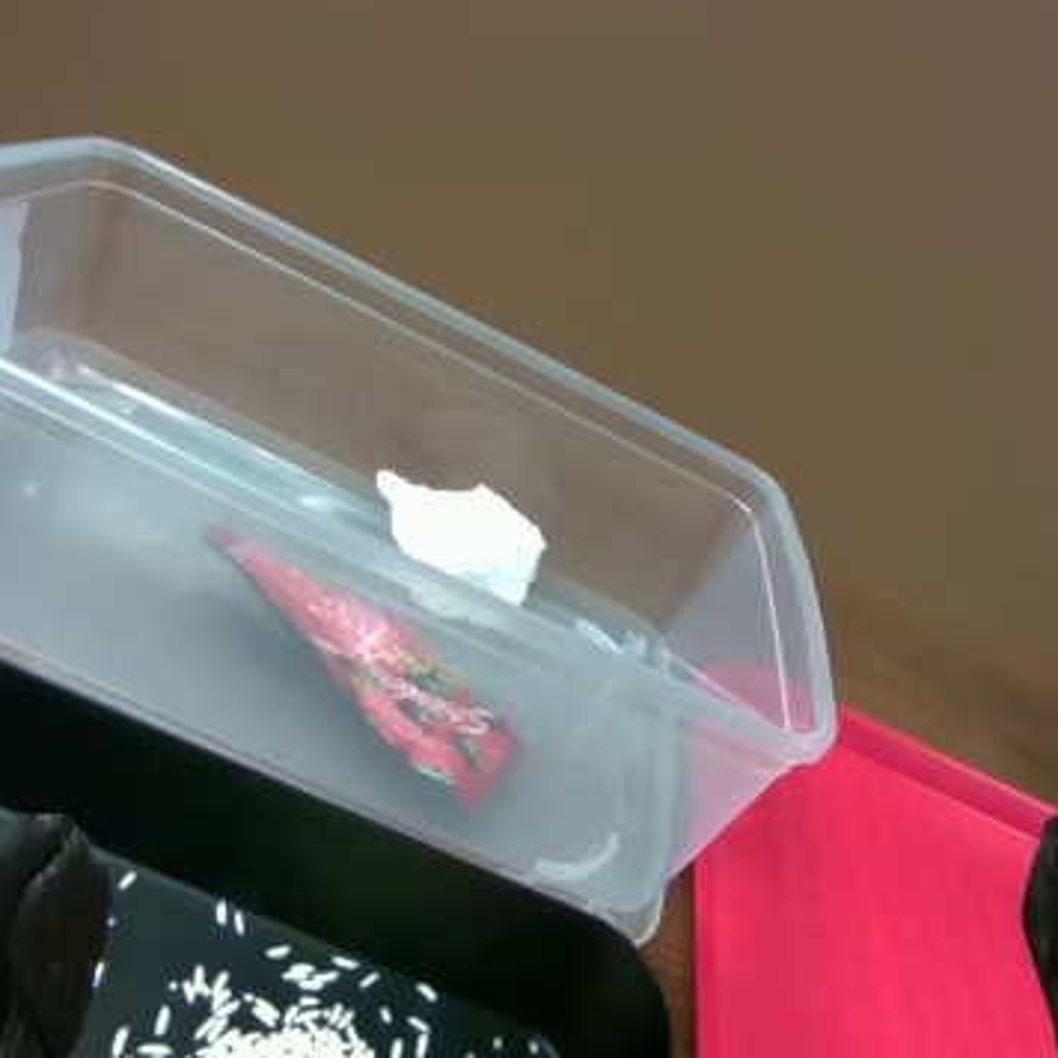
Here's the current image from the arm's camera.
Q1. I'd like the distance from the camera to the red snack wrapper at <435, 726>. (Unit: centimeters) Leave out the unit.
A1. 28.1

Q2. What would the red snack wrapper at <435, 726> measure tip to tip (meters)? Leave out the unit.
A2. 0.100

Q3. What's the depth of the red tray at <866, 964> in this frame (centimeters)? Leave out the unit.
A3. 35.0

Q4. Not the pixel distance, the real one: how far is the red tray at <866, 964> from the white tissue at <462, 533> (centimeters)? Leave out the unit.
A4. 21.9

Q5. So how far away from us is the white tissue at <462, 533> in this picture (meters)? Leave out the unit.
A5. 0.377

